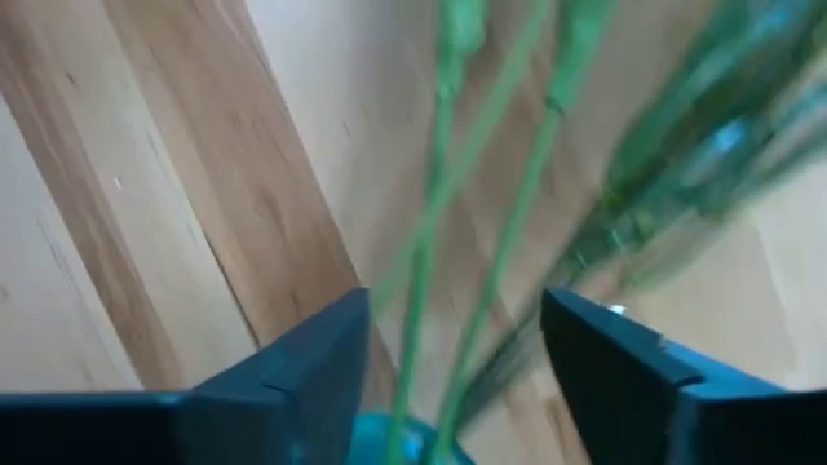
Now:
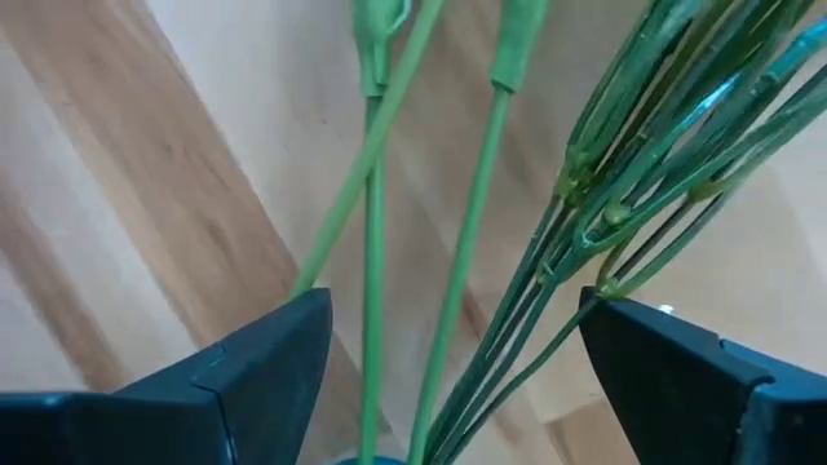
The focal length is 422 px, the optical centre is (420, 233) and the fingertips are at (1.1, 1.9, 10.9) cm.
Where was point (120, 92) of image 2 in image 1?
[203, 67]
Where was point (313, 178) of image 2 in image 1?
[371, 166]
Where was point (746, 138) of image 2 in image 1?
[752, 177]
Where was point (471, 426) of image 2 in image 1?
[486, 399]
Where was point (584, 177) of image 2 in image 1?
[622, 188]
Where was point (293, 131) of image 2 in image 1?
[359, 122]
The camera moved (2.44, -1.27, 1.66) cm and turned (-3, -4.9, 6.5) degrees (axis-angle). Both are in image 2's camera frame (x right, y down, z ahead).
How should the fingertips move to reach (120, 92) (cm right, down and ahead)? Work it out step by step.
Match in image 1: (203, 67)
Lens distortion: small
Corrected for the turn = (203, 67) rotated by (3, 4.9, -6.5) degrees = (225, 72)
Shift in x = 225 − 120 = 105 px
Pixels from centre = 225 − 420 = -195 px
Depth = (focal length × move right − pixels from centre × move ahead) / shift = (422 × 2.44 − (-195) × 1.66) / 105 = (1029.68 − (-323.7)) / 105 = 1353.38 / 105 = 12.9 cm
Right of the camera ≈ -9.3 cm
Down from the camera ≈ -4.4 cm
Offset = (right, down, depth) − fingertips = (-9.3, -4.4, 12.9) − (1.1, 1.9, 10.9) = (-10.4, -6.3, 2.0) cm
Would closing now pinch that exact spot? no
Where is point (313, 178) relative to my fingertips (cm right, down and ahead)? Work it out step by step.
Match in image 1: (371, 166)
Lens distortion: small
Corrected for the turn = (371, 166) rotated by (3, 4.9, -6.5) degrees = (398, 148)
Shift in x = 398 − 313 = 85 px
Pixels from centre = 398 − 420 = -22 px
Depth = (focal length × move right − pixels from centre × move ahead) / shift = (422 × 2.44 − (-22) × 1.66) / 85 = (1029.68 − (-36.52)) / 85 = 1066.2 / 85 = 12.5 cm
Right of the camera = (x − centre x) × depth / focal length = (313 − 420) × 12.5 / 422 = -3.2 cm
Down from the camera = (y − centre y) × depth / focal length = (178 − 233) × 12.5 / 422 = -1.6 cm
Offset = (right, down, depth) − fingertips = (-3.2, -1.6, 12.5) − (1.1, 1.9, 10.9) = (-4.3, -3.5, 1.6) cm
Would closing now pinch that exact spot? no
